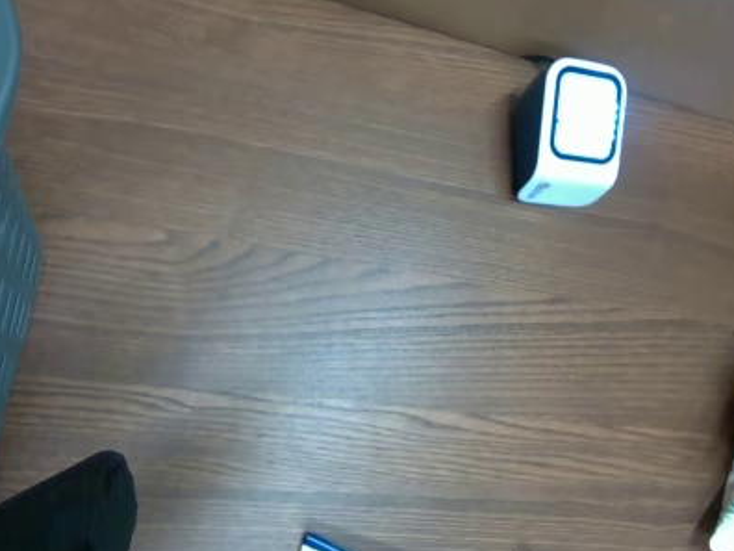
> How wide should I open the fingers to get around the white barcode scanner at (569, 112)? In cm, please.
10.4 cm
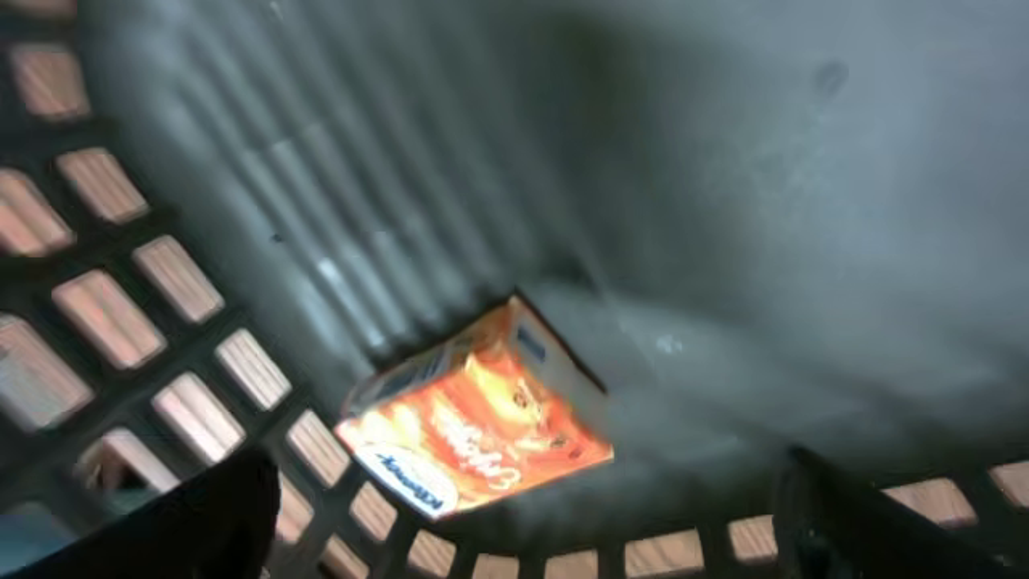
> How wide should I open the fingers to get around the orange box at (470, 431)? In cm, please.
5.2 cm
